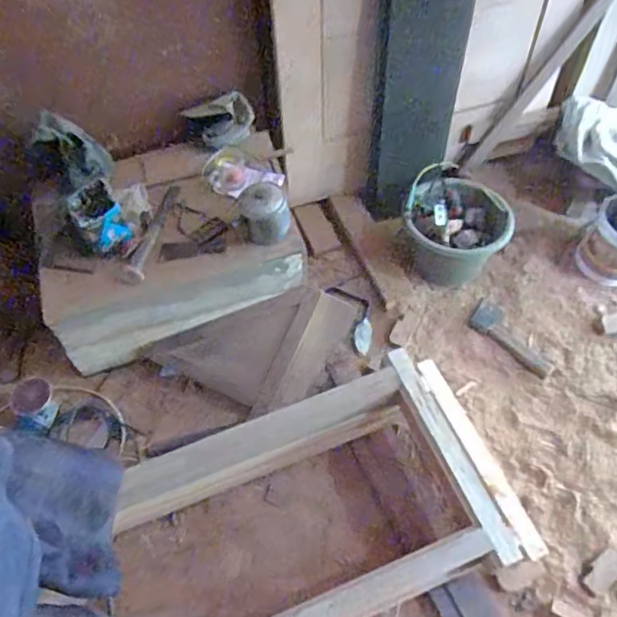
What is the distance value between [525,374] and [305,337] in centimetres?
62.1

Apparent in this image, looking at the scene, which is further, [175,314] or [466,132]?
[466,132]

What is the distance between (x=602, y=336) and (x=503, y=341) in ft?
1.043

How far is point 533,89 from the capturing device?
1912 millimetres

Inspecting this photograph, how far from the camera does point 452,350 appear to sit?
1.651 meters

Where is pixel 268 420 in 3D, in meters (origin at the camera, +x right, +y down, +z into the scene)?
(-0.093, 0.258, 1.330)

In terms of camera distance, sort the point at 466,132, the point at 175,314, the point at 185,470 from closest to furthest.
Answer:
the point at 185,470, the point at 175,314, the point at 466,132

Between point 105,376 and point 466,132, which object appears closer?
point 105,376

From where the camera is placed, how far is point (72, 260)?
4.526 ft

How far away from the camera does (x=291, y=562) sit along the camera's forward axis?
4.424 feet

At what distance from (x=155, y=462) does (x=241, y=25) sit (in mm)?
1048

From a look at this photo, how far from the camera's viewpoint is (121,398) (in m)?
1.490

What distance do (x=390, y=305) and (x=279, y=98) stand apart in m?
0.668

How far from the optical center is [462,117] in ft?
6.425

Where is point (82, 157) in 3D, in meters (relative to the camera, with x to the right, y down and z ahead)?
(-0.515, -0.342, 1.290)

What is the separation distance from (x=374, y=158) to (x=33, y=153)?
983 millimetres

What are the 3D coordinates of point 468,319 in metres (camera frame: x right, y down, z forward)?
(0.460, 0.032, 1.685)

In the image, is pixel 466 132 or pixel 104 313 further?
pixel 466 132

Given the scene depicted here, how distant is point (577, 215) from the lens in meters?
1.993

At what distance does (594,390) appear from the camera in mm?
1630

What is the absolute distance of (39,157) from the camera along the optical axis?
1282mm

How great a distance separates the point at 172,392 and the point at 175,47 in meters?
0.877

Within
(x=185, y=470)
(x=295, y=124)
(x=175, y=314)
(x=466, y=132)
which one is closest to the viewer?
(x=185, y=470)
